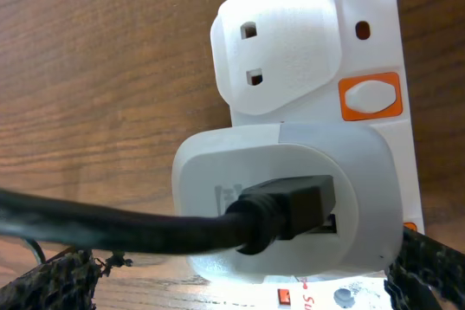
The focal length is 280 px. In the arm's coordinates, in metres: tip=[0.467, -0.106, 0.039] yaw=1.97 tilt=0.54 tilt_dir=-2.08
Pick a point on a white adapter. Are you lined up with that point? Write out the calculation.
White adapter: pixel (309, 65)
Going straight down, the gripper lands at: (224, 257)
Offset right in the picture ≈ 0.026 m
Offset up in the picture ≈ 0.067 m
Picture right, in the arm's axes = (cos(yaw), sin(yaw)) = (cos(1.97), sin(1.97)) = (-0.389, 0.921)
Picture up, in the arm's axes = (-sin(yaw), cos(yaw)) = (-0.921, -0.389)
Move = offset right × picture right + offset up × picture up = 0.026 × (-0.389, 0.921) + 0.067 × (-0.921, -0.389) = (-0.072, -0.002) m
Goal = tip + move = (0.467, -0.106) + (-0.072, -0.002) = (0.395, -0.108) m
Length of the move = √((-0.072)² + (-0.002)²) = 0.072 m
Lined up (within 0.02 m)? 0.072 ≥ 0.02, so no
